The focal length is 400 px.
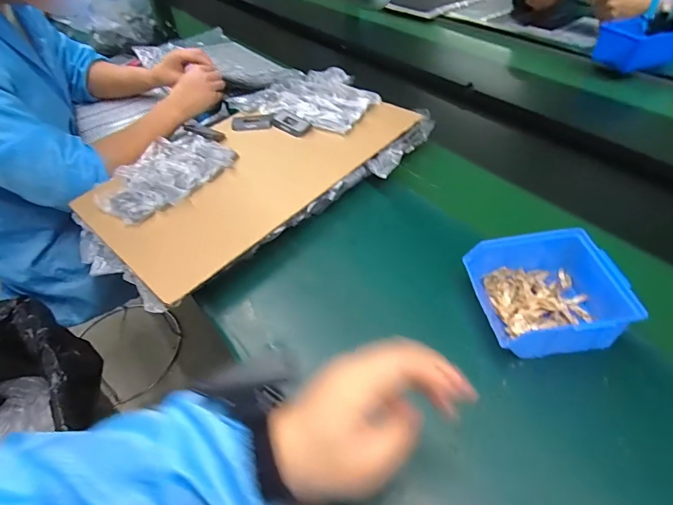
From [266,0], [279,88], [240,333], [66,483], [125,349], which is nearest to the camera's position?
[66,483]

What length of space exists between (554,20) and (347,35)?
0.77 meters

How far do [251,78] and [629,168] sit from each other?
0.74 metres

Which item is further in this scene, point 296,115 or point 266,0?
point 266,0

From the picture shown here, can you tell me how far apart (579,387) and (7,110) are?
0.82 meters

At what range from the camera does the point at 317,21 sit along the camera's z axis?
1.70m

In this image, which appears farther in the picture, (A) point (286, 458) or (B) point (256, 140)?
(B) point (256, 140)

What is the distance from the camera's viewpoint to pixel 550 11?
1.10 m

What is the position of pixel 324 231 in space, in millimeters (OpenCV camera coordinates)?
(-19, -30, 580)

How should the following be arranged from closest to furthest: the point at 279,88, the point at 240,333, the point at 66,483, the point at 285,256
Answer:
1. the point at 66,483
2. the point at 240,333
3. the point at 285,256
4. the point at 279,88

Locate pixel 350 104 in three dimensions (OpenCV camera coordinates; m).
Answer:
(0.023, -0.261, 0.708)

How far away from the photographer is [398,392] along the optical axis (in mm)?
267

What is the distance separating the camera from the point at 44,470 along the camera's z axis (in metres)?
0.28

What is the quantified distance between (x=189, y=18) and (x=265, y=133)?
0.64m

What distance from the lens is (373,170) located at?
60.6 cm

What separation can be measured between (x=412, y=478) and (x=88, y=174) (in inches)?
24.83

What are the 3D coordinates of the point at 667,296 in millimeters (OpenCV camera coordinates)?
(377, 50, 467)

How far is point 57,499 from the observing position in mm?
259

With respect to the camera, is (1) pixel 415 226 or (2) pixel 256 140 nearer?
(1) pixel 415 226

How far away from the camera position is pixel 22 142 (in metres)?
0.58

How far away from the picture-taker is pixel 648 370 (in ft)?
1.34

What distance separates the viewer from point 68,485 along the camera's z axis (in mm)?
264

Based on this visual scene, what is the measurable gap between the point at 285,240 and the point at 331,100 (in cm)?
30.4
